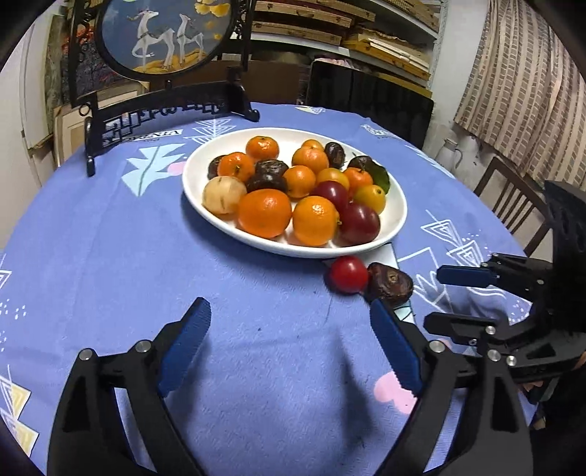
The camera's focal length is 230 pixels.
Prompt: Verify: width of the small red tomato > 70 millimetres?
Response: No.

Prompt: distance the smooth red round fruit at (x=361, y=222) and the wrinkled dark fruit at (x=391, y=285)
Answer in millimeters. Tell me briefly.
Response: Estimated: 57 millimetres.

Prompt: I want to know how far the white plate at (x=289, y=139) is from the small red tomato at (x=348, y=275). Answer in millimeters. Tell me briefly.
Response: It's about 252 millimetres.

